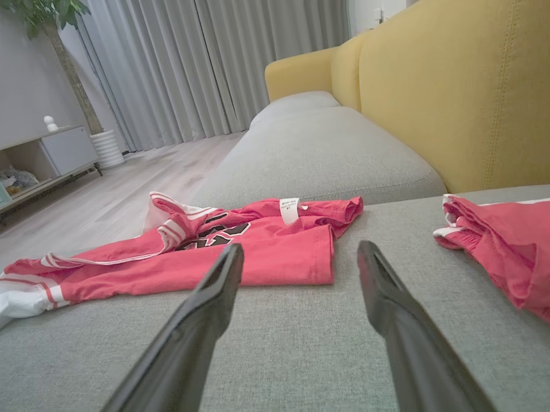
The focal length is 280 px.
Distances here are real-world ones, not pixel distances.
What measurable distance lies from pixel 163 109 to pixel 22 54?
134.1 centimetres

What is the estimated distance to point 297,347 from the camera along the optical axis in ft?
0.61

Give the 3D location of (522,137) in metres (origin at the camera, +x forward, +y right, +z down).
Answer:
(0.418, 0.389, -0.110)

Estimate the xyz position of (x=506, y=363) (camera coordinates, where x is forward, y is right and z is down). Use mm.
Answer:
(144, 134, 91)

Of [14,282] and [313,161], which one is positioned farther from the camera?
[313,161]

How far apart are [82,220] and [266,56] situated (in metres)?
2.61

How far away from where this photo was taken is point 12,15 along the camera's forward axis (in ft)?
8.60

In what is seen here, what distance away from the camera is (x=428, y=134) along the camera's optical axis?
2.060 ft

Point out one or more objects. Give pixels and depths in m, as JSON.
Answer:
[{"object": "yellow sofa backrest", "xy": [502, 86], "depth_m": 0.408}]

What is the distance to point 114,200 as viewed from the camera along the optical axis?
2021mm

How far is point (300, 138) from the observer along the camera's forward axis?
2.800 ft

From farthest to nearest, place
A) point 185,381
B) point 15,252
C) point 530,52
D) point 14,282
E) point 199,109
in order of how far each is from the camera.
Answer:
point 199,109
point 15,252
point 530,52
point 14,282
point 185,381

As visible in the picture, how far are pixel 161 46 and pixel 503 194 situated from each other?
3.85m

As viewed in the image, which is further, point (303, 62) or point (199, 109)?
point (199, 109)

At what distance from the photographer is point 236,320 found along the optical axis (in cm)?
21.9

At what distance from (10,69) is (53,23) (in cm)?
59.4

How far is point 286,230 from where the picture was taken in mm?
316

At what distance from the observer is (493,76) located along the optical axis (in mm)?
415
